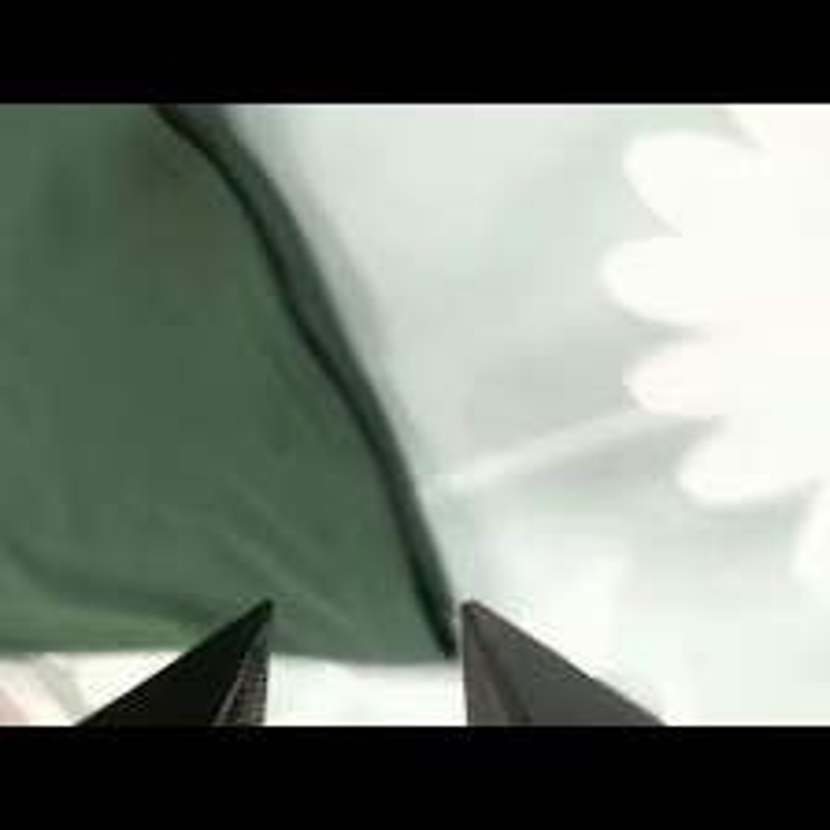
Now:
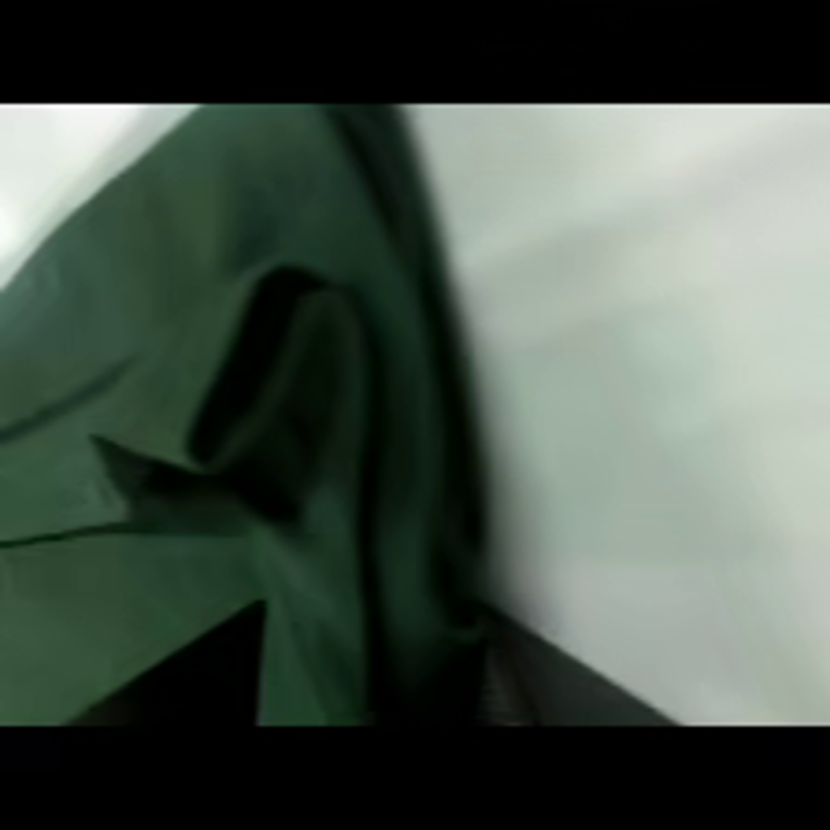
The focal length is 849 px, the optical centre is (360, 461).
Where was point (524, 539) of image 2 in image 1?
out of view
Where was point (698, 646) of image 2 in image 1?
out of view
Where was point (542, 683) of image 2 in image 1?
on the gripper
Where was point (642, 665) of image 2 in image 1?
out of view
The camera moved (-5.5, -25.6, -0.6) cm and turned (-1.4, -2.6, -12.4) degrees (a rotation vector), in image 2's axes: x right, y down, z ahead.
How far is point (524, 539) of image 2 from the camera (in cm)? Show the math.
Same point in image 1: out of view, so can't triangulate
Estimated depth ≈ 15.7 cm
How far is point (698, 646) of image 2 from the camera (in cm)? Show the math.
Same point in image 1: out of view, so can't triangulate
Estimated depth ≈ 13.9 cm
